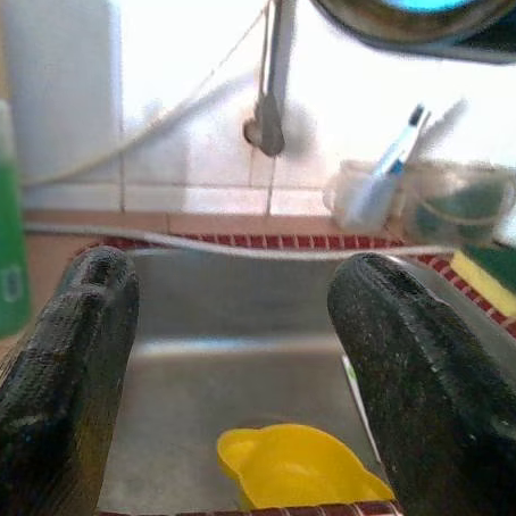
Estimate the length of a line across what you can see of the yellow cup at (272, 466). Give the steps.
Real size ≈ 11.6 cm
Edge pixels: (222, 469), (361, 461)
Apparent size = sqrt((361 - 222)^2 + (469 - 461)^2) = 139 px
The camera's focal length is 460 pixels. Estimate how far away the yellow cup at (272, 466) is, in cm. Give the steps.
Depth = focal length * real size / apparent size = 460 * 11.6 / 139 = 38.4 cm
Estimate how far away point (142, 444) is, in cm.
45.9
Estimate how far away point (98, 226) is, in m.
0.53
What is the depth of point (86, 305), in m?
0.07
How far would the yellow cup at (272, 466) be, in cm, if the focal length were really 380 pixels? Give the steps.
Depth = focal length * real size / apparent size = 380 * 11.6 / 139 = 31.7 cm
